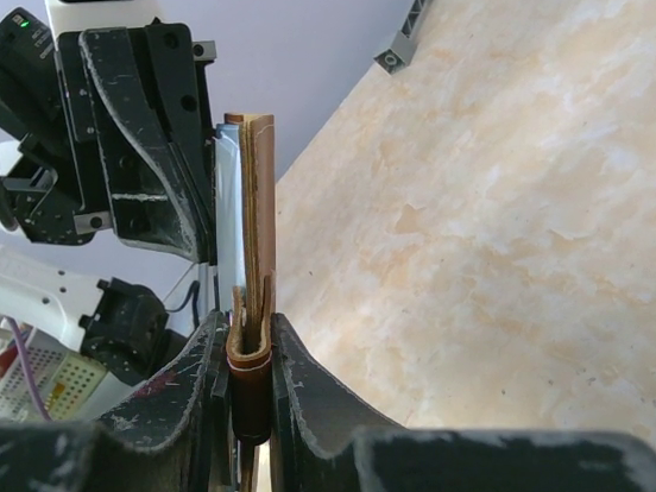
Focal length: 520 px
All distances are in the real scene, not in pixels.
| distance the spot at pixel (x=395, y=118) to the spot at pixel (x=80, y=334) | 39.2 cm. |
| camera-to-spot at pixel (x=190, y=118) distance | 22.5 cm. |
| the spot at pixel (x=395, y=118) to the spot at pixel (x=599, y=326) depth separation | 29.5 cm. |
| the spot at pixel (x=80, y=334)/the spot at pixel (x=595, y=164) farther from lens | The spot at pixel (x=80, y=334). |
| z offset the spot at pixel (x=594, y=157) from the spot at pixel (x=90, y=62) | 10.9 cm. |
